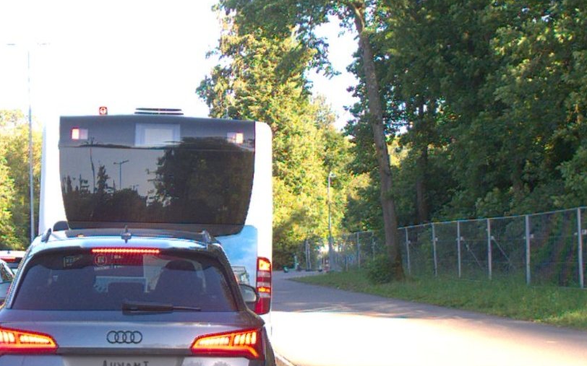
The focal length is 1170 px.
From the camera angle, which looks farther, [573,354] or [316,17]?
[316,17]

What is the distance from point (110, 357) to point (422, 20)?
37.0 meters

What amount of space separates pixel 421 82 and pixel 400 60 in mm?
1492

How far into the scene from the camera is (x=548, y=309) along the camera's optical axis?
21729mm

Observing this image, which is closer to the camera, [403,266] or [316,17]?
[316,17]

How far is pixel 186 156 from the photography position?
12.4m

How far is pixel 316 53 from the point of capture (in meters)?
41.7

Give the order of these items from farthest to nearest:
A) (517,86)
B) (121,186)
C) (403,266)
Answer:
(403,266), (517,86), (121,186)

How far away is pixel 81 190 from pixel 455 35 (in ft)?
102

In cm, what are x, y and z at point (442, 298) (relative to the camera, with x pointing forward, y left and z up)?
(2788, -346, -260)

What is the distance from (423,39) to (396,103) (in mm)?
7640

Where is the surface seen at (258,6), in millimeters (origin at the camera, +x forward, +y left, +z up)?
(39512, 1187, 5602)

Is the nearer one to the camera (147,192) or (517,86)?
(147,192)

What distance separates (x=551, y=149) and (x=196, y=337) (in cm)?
3199

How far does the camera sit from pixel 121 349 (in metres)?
6.47

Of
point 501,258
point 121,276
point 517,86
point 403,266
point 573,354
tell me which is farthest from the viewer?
point 403,266

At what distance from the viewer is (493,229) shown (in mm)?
40416

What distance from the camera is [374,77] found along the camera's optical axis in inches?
1946

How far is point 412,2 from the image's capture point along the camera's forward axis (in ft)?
155

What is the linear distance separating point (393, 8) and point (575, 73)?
462 inches

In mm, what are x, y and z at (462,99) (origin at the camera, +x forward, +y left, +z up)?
(39861, -5560, 2596)

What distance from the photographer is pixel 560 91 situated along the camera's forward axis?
117 feet

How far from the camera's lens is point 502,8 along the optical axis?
3962cm
